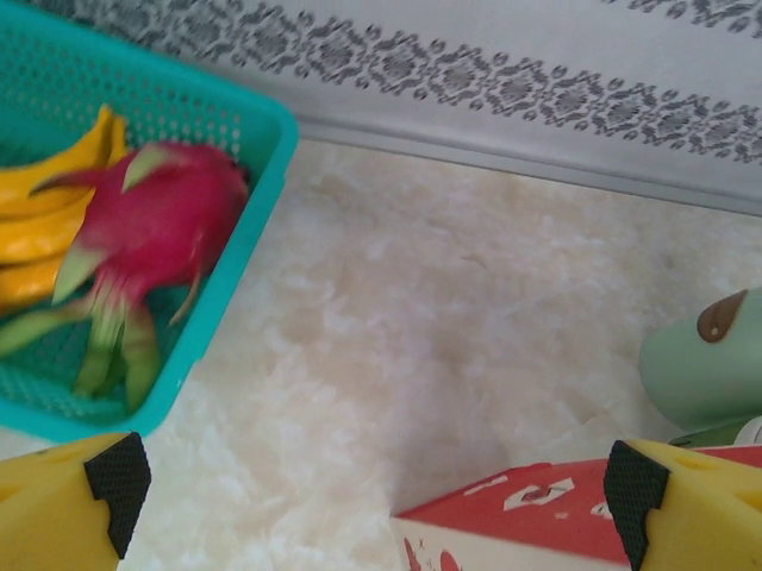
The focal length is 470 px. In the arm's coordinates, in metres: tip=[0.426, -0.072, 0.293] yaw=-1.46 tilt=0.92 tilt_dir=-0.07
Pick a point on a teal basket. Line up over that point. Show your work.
Teal basket: pixel (62, 68)
Going straight down, the gripper lands at: (288, 497)
Error right in the picture ≈ -0.206 m
Error up in the picture ≈ 0.305 m
Picture right, in the arm's axes = (cos(yaw), sin(yaw)) = (cos(-1.46), sin(-1.46)) = (0.111, -0.994)
Picture up, in the arm's axes = (-sin(yaw), cos(yaw)) = (0.994, 0.111)
Move = error right · picture right + error up · picture up = -0.206 · (0.111, -0.994) + 0.305 · (0.994, 0.111) = (0.280, 0.239) m
Target = tip + move = (0.426, -0.072) + (0.280, 0.239) = (0.706, 0.167) m
Length of the move = √(0.280² + 0.239²) = 0.368 m
Lined up before moving (within 0.02 m)? 0.368 ≥ 0.02, so no
